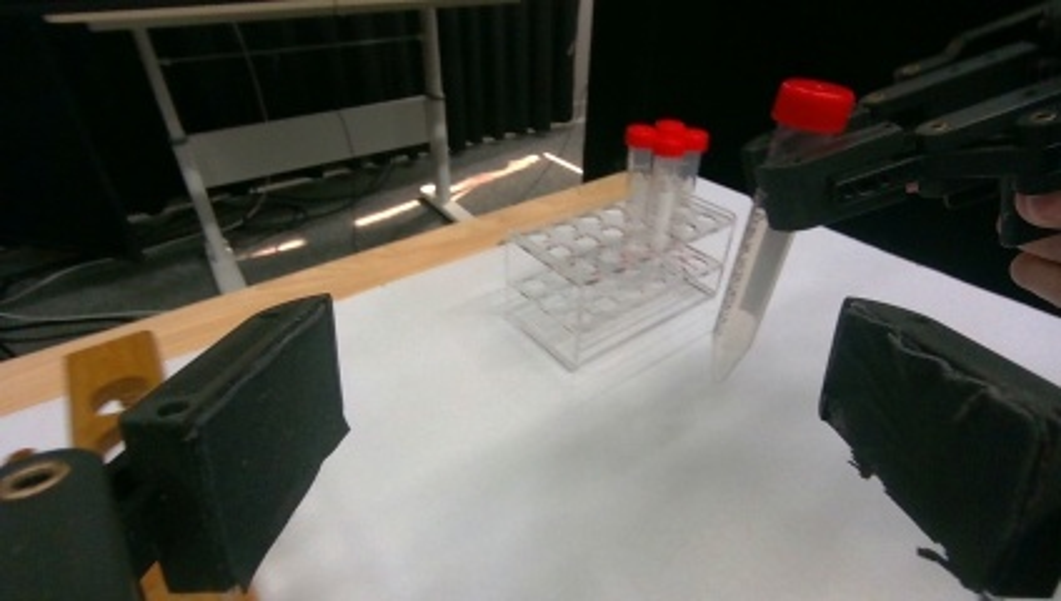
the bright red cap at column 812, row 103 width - 0.022 metres
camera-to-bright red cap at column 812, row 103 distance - 0.164 metres
